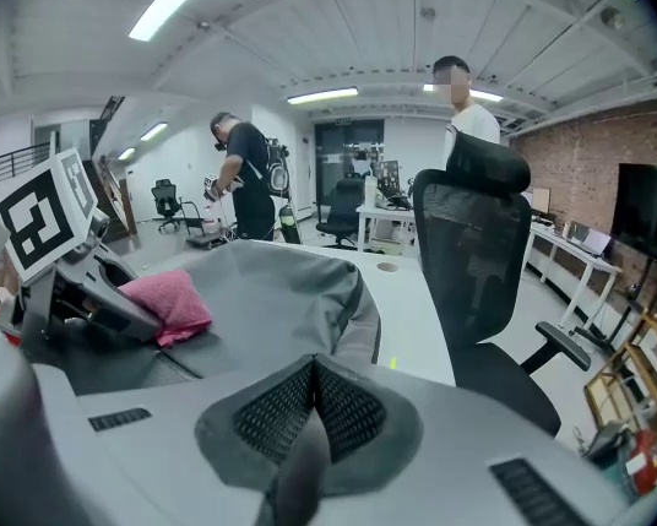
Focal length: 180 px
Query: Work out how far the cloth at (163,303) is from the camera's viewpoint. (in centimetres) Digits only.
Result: 15.4
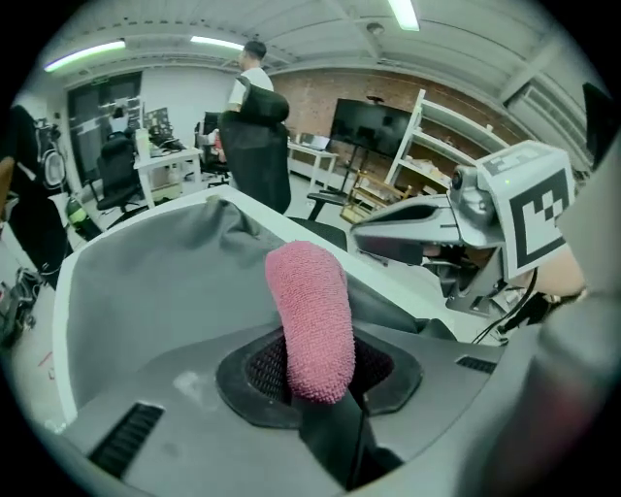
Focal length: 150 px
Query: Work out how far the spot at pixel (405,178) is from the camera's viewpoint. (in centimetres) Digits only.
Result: 204.7
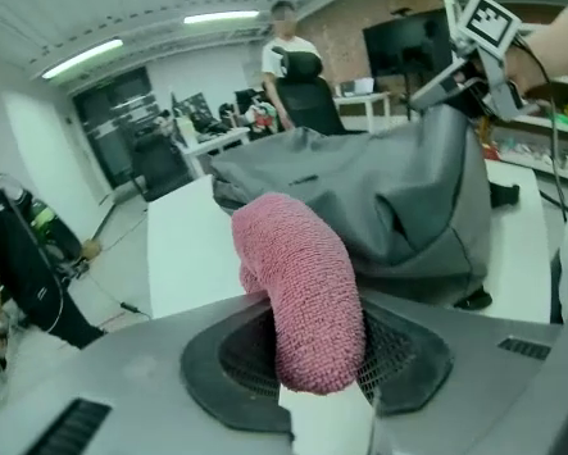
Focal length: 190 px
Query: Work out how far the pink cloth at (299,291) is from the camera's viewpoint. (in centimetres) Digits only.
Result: 7.7
